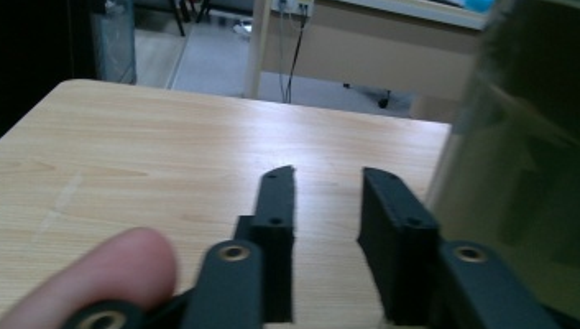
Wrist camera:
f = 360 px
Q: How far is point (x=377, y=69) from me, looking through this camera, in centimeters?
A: 167.7
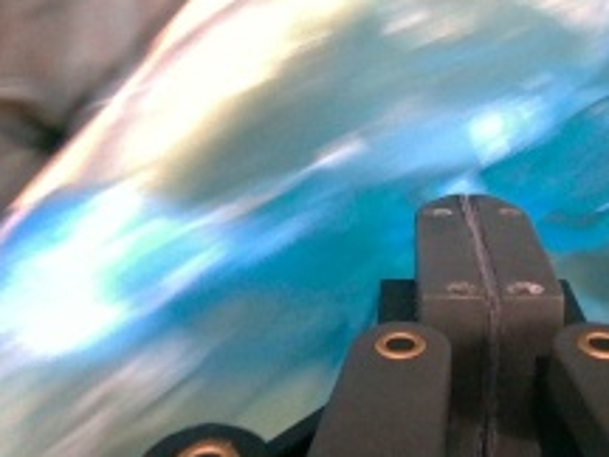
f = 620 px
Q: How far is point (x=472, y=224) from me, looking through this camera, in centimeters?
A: 11.4
